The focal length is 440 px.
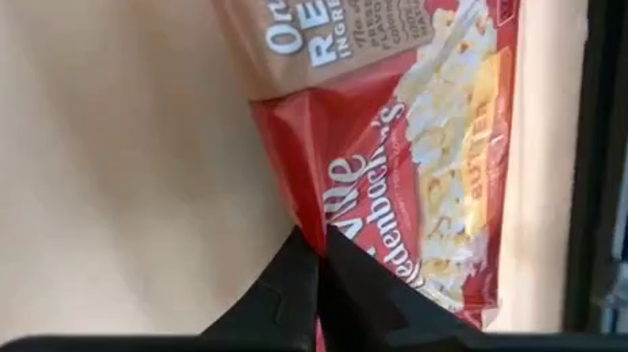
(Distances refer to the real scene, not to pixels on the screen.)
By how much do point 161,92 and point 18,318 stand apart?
0.068m

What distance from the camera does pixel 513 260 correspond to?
20.6 centimetres

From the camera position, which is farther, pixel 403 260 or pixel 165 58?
pixel 403 260

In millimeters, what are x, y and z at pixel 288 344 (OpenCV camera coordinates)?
(-2, 13, 35)

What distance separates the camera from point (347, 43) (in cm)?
9.4

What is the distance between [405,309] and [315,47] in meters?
0.053

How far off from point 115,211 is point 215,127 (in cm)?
3.4

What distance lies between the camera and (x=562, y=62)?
179 mm

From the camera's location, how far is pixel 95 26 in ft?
0.308

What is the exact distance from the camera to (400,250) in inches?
5.19

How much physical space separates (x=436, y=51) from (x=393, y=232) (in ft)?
0.167

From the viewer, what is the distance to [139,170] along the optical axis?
109 mm

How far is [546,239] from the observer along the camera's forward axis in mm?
213

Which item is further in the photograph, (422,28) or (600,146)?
(600,146)

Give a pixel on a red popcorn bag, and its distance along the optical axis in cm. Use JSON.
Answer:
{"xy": [416, 124], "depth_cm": 12.0}

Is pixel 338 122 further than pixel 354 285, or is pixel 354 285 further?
pixel 338 122

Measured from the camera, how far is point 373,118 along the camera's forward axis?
0.347 feet

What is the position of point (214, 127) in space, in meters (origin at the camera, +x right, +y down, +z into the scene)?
(-0.027, -0.013, 0.115)
